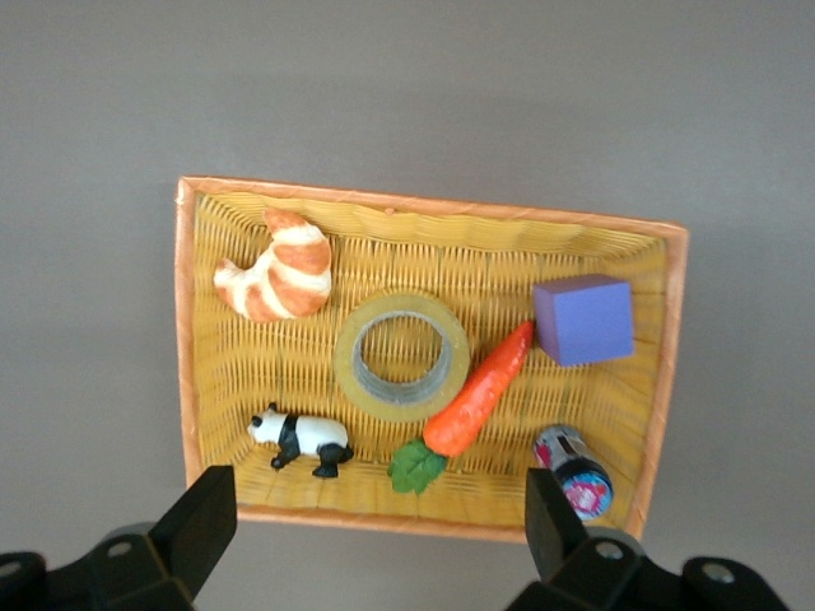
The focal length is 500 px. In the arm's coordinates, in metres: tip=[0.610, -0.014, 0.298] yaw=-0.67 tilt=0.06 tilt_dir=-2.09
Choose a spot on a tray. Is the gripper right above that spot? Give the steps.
Tray: at (479, 255)
Going straight down, the gripper lands at: (397, 331)
Offset right in the picture ≈ 0.075 m
Offset up in the picture ≈ 0.068 m
Picture right, in the arm's axes = (cos(yaw), sin(yaw)) = (cos(-0.67), sin(-0.67)) = (0.784, -0.621)
Picture up, in the arm's axes = (-sin(yaw), cos(yaw)) = (0.621, 0.784)
Move = offset right × picture right + offset up × picture up = 0.075 × (0.784, -0.621) + 0.068 × (0.621, 0.784) = (0.101, 0.007) m
Goal = tip + move = (0.610, -0.014) + (0.101, 0.007) = (0.711, -0.007) m
Length of the move = √(0.101² + 0.007²) = 0.101 m
Lined up (within 0.02 m)? 0.101 ≥ 0.02, so no
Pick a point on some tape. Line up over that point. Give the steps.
Tape: at (395, 401)
Going straight down, the gripper lands at: (397, 331)
Offset right in the picture ≈ -0.002 m
Offset up in the picture ≈ -0.052 m
Picture right, in the arm's axes = (cos(yaw), sin(yaw)) = (cos(-0.67), sin(-0.67)) = (0.784, -0.621)
Picture up, in the arm's axes = (-sin(yaw), cos(yaw)) = (0.621, 0.784)
Move = offset right × picture right + offset up × picture up = -0.002 × (0.784, -0.621) + (-0.052) × (0.621, 0.784) = (-0.034, -0.040) m
Goal = tip + move = (0.610, -0.014) + (-0.034, -0.040) = (0.576, -0.054) m
Length of the move = √((-0.034)² + (-0.040)²) = 0.052 m
Lined up before the move (within 0.02 m)? 0.052 ≥ 0.02, so no
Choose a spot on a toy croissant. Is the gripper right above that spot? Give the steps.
Toy croissant: at (287, 285)
Going straight down, the gripper lands at: (397, 331)
Offset right in the picture ≈ -0.085 m
Offset up in the picture ≈ 0.050 m
Picture right, in the arm's axes = (cos(yaw), sin(yaw)) = (cos(-0.67), sin(-0.67)) = (0.784, -0.621)
Picture up, in the arm's axes = (-sin(yaw), cos(yaw)) = (0.621, 0.784)
Move = offset right × picture right + offset up × picture up = -0.085 × (0.784, -0.621) + 0.050 × (0.621, 0.784) = (-0.036, 0.092) m
Goal = tip + move = (0.610, -0.014) + (-0.036, 0.092) = (0.574, 0.078) m
Length of the move = √((-0.036)² + 0.092²) = 0.099 m
Lined up (within 0.02 m)? 0.099 ≥ 0.02, so no
